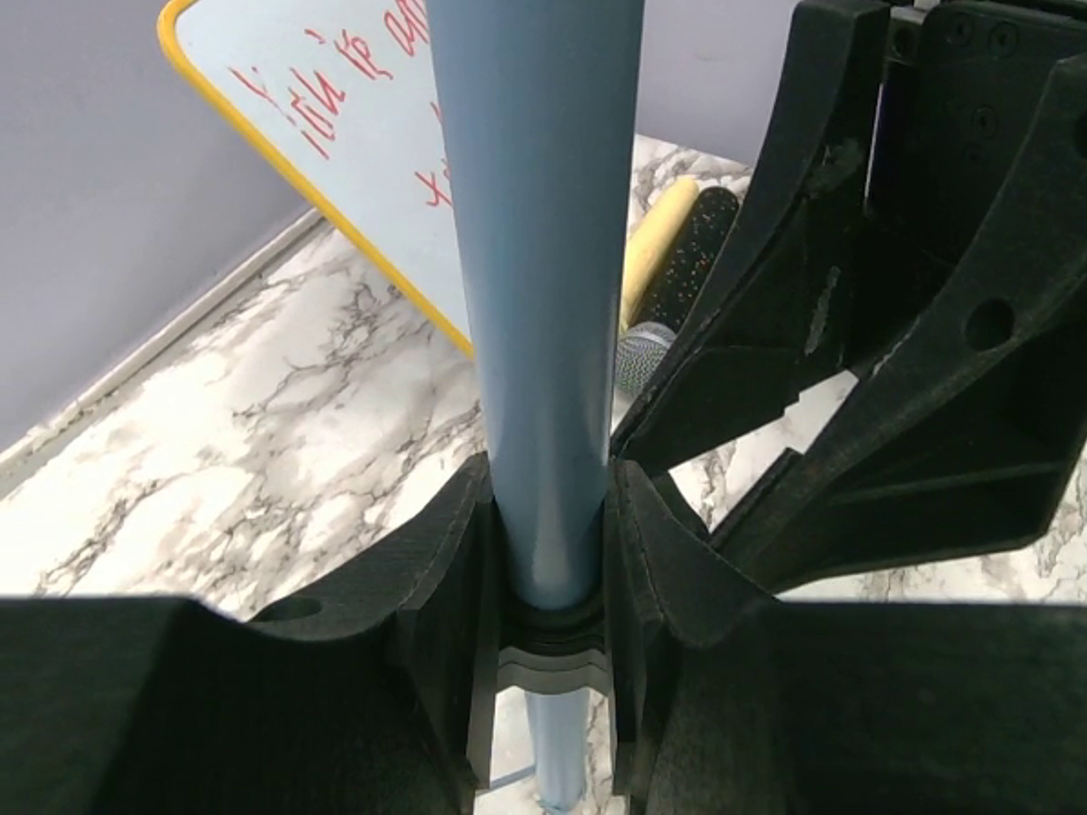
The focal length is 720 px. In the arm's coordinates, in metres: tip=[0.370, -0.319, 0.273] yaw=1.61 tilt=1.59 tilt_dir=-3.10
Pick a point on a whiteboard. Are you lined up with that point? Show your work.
Whiteboard: at (301, 37)
Going straight down, the gripper lands at: (560, 778)
Error right in the image ≈ -0.152 m
Error up in the image ≈ 0.325 m
Image right, in the arm's axes = (cos(yaw), sin(yaw)) = (cos(1.61), sin(1.61)) = (-0.039, 0.999)
Image up, in the arm's axes = (-sin(yaw), cos(yaw)) = (-0.999, -0.039)
Move = error right * image right + error up * image up = -0.152 * (-0.039, 0.999) + 0.325 * (-0.999, -0.039) = (-0.319, -0.165) m
Target = tip + move = (0.370, -0.319) + (-0.319, -0.165) = (0.051, -0.484) m
Length of the move = sqrt((-0.319)^2 + (-0.165)^2) = 0.359 m
Lined up (within 0.02 m)? 0.359 >= 0.02, so no
